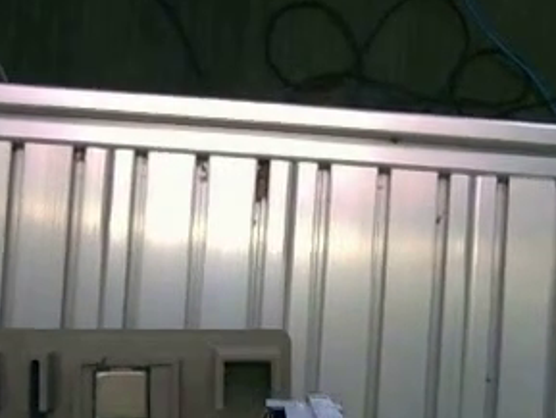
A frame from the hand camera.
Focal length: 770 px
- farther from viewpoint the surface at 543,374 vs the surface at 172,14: surface at 172,14
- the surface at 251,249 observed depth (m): 0.5
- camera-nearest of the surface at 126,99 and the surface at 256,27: surface at 126,99
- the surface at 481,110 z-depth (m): 1.4
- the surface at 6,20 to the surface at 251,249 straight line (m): 1.1
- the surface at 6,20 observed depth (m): 1.4
